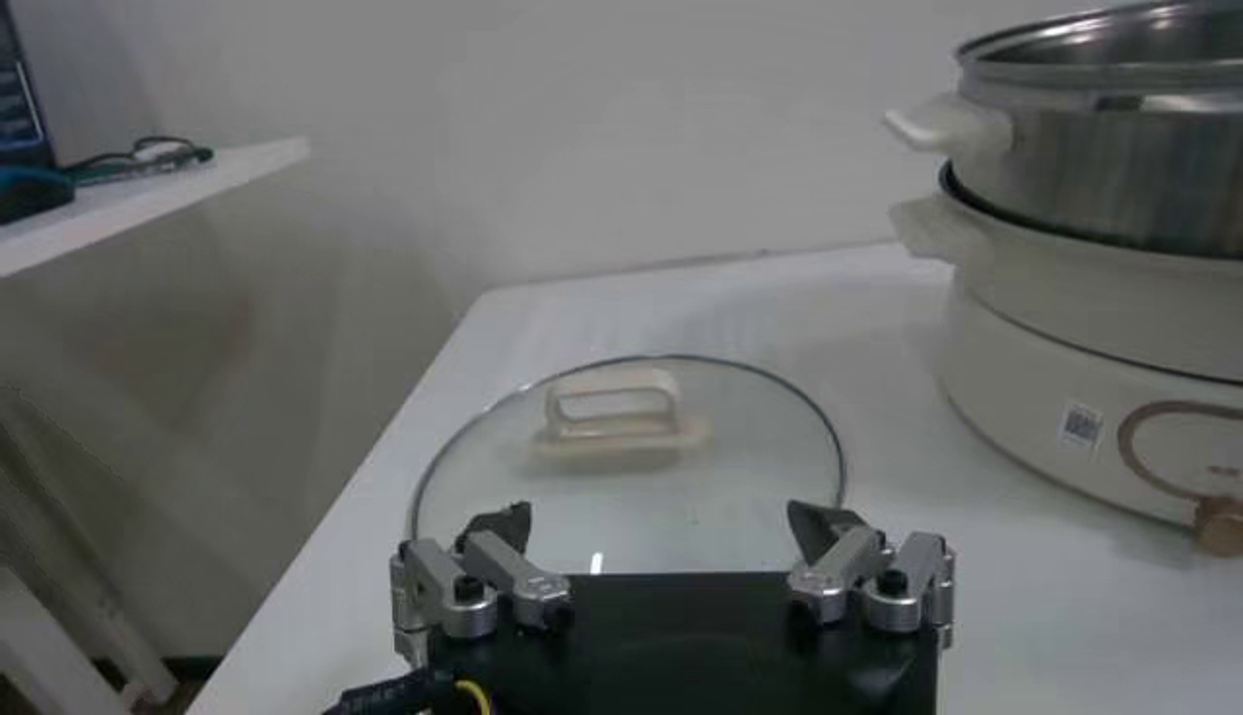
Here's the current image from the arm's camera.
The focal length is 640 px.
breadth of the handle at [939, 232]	3.3 centimeters
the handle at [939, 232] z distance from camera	35.9 centimeters
